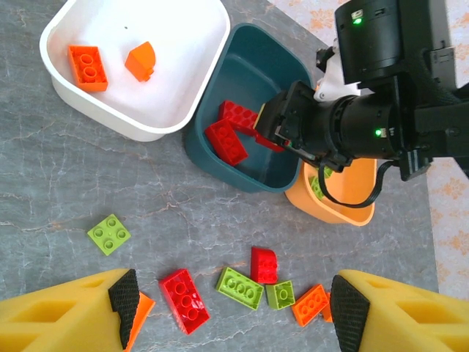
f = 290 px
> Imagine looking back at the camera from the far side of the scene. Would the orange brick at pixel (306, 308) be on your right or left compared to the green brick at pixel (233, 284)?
left
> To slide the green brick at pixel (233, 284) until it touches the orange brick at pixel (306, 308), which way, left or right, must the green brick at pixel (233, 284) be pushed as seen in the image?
right
